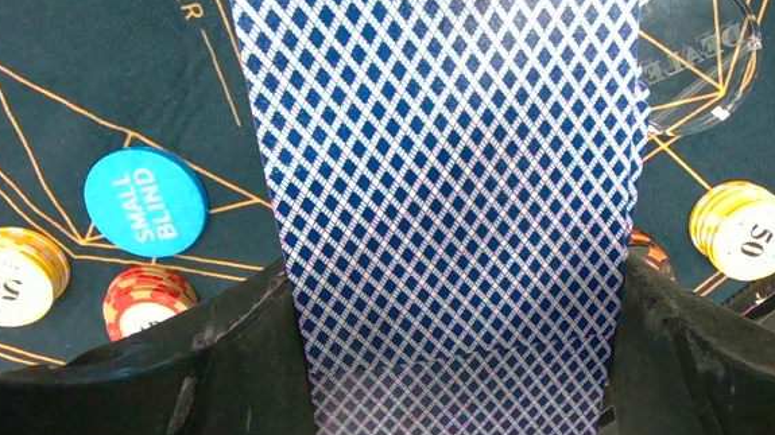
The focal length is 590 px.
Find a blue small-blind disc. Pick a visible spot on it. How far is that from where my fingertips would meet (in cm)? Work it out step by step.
Where the fingertips would meet: at (466, 243), depth: about 14.9 cm
Blue small-blind disc: at (147, 198), depth: about 24.4 cm
Ahead = object depth - fingertip depth = 24.4 - 14.9 = 9.5 cm
Right of the fingertips: about -13.6 cm
Down from the fingertips: about -0.7 cm
Distance = sqrt(ahead^2 + right^2 + down^2) = sqrt(9.5^2 + (-13.6)^2 + (-0.7)^2) = 16.6 cm
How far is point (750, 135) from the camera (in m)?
0.257
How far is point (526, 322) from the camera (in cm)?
11.4
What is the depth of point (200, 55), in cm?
23.0
